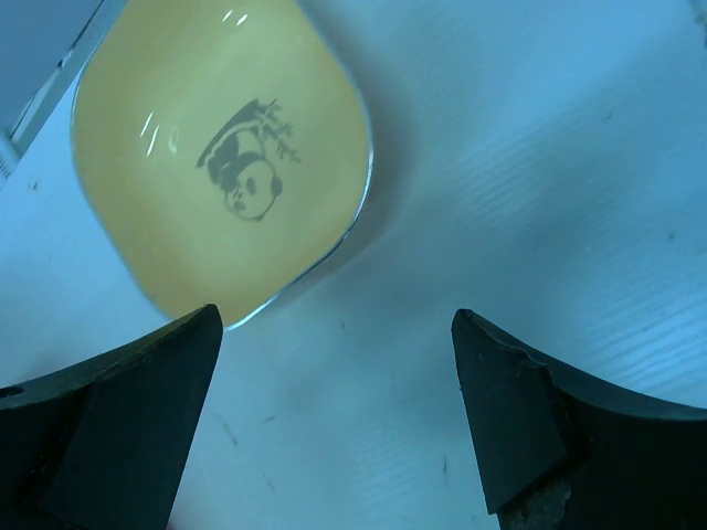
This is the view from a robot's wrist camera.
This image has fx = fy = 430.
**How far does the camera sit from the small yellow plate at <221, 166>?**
214 mm

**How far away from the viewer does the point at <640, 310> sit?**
154 mm

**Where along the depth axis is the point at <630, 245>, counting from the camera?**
153 mm

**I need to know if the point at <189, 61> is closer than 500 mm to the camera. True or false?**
true

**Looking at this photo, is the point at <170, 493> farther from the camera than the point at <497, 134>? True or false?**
false

